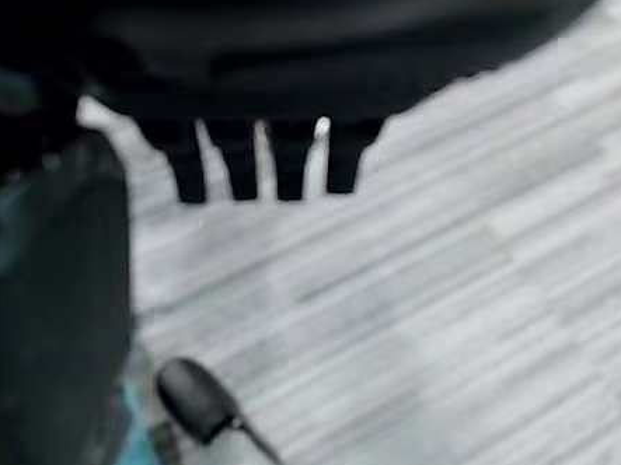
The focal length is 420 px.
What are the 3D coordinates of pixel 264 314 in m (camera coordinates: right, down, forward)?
(-0.066, 0.113, 0.590)

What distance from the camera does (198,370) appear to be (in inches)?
20.98

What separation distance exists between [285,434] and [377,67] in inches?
22.03

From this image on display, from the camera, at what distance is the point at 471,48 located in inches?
2.47

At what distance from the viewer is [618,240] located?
2.141 ft

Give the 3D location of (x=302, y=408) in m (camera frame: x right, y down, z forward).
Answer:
(-0.013, 0.224, 0.555)

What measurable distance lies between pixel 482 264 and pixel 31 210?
64.0 cm

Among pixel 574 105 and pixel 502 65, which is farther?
pixel 574 105

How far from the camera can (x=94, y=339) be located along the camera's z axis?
84 millimetres

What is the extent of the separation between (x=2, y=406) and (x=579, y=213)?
75.4cm

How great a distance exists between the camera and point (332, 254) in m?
0.624

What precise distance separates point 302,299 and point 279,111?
1.772 ft

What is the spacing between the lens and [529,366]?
586 mm

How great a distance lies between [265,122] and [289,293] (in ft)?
1.728

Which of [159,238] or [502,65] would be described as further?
[159,238]

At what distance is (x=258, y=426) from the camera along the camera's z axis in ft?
1.792

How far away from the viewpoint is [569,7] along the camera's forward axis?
58mm

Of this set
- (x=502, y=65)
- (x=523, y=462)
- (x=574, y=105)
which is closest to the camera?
(x=502, y=65)

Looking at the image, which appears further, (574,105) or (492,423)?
(574,105)

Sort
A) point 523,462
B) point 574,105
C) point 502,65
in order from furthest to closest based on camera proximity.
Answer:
1. point 574,105
2. point 523,462
3. point 502,65

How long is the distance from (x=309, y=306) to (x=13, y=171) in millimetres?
552

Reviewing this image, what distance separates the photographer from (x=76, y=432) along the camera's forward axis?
0.085 metres

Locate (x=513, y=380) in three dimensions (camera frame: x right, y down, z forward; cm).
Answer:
(26.3, 19.1, 58.0)
